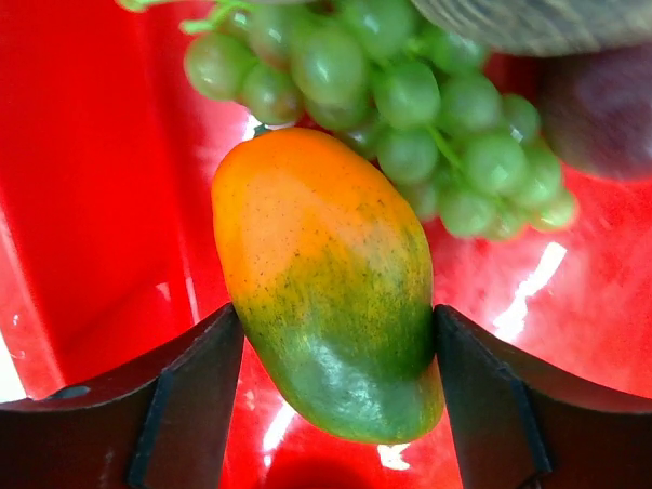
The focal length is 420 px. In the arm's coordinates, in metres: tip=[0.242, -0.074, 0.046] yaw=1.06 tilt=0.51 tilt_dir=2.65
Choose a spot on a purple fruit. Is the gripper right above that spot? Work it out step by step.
Purple fruit: pixel (616, 107)
Where the gripper would land: (342, 318)
Gap right in the image ≈ 0.074 m
Gap up in the image ≈ 0.071 m
Image right, in the arm's axes = (cos(yaw), sin(yaw)) = (cos(1.06), sin(1.06)) = (0.489, 0.872)
Image up, in the arm's axes = (-sin(yaw), cos(yaw)) = (-0.872, 0.489)
Move = gap right · image right + gap up · image up = 0.074 · (0.489, 0.872) + 0.071 · (-0.872, 0.489) = (-0.026, 0.099) m
Goal = tip + move = (0.242, -0.074) + (-0.026, 0.099) = (0.216, 0.025) m
Length of the move = √((-0.026)² + 0.099²) = 0.102 m
Lined up (within 0.02 m)? 0.102 ≥ 0.02, so no
